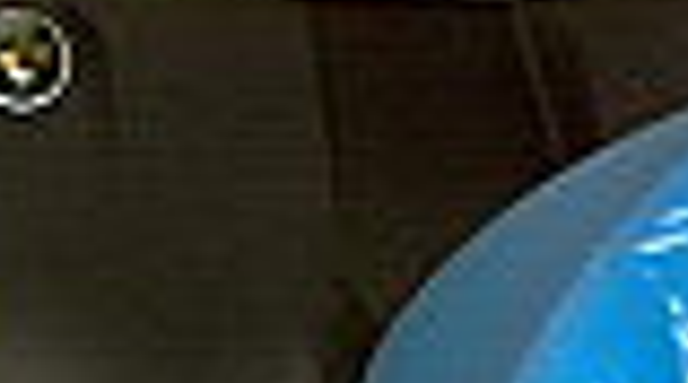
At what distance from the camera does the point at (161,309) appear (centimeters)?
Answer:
41.1 centimeters
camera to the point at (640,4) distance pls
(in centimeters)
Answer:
60.9 centimeters
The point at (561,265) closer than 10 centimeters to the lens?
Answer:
No
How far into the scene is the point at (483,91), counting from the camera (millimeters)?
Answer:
584 millimeters
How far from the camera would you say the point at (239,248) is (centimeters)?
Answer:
43.4 centimeters
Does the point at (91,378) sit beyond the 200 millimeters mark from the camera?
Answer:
Yes
